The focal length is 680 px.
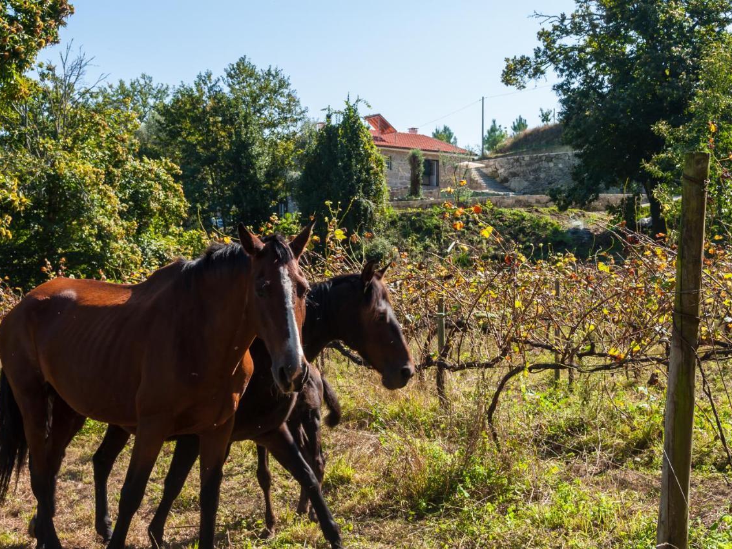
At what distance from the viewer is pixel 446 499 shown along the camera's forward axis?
4947mm

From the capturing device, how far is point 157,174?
2545cm

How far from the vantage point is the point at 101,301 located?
484 centimetres

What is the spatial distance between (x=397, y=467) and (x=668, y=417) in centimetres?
269

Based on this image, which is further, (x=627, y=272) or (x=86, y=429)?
(x=86, y=429)

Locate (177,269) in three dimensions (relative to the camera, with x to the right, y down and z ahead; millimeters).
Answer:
(-1195, -31, 4351)

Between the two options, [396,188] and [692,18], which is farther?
[396,188]

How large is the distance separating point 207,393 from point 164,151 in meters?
38.4

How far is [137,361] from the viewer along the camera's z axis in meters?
4.17

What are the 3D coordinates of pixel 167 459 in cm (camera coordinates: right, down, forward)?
(-197, 184, 681)

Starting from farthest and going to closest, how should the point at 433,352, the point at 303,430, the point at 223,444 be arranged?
1. the point at 433,352
2. the point at 303,430
3. the point at 223,444

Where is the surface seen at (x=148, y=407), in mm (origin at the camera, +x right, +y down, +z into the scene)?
(-1242, 764, 3918)

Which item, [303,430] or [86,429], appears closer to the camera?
[303,430]

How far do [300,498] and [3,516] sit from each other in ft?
7.90

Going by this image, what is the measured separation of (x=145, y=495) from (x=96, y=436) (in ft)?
7.14

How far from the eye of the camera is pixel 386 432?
6.17 m

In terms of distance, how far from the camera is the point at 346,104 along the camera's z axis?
2847 centimetres

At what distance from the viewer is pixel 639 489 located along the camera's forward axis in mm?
4952

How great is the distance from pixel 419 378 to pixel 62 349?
160 inches

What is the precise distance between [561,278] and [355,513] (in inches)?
115

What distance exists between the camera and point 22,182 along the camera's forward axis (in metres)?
20.1

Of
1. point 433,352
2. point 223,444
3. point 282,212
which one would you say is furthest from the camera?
point 282,212

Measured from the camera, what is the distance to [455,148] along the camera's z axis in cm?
4964
